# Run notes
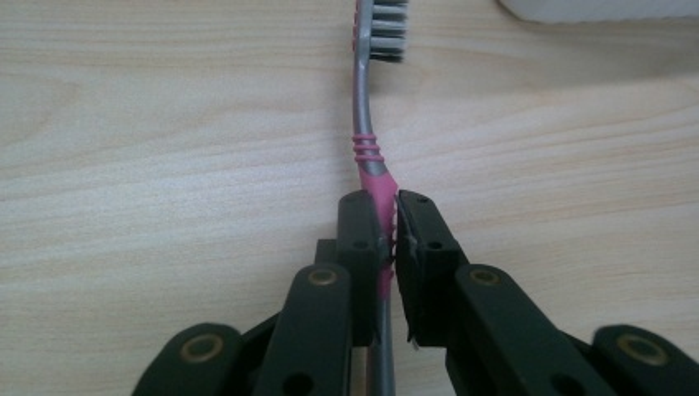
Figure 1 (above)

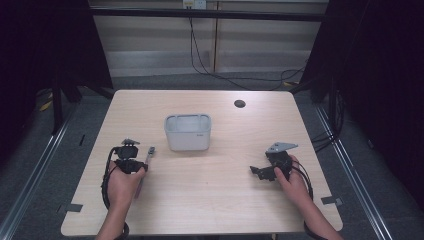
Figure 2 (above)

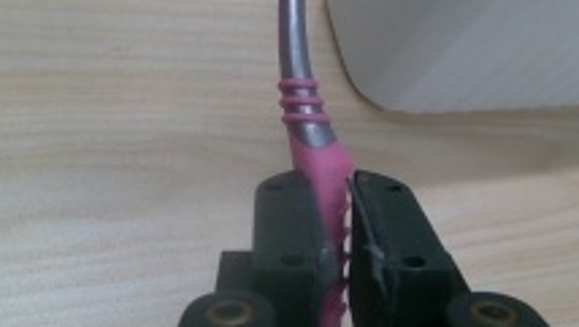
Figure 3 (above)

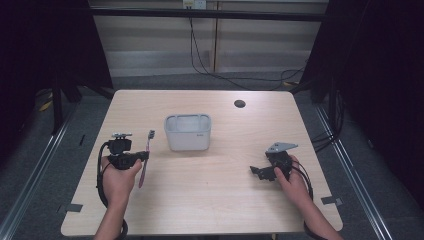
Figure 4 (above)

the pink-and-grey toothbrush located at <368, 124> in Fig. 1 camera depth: 10.6 cm
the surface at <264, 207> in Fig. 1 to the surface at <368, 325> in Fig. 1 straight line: 6.3 cm
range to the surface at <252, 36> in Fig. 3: 21.8 cm
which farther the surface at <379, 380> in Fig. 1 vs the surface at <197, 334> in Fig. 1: the surface at <379, 380> in Fig. 1
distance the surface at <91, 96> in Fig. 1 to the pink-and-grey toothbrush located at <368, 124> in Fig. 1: 9.6 cm
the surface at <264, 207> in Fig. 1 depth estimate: 12.5 cm
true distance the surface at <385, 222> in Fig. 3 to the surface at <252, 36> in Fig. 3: 14.5 cm
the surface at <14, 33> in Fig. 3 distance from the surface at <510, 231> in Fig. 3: 18.5 cm
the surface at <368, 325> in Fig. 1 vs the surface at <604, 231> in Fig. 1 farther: the surface at <604, 231> in Fig. 1
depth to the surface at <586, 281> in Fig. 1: 14.1 cm
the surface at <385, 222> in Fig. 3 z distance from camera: 8.7 cm
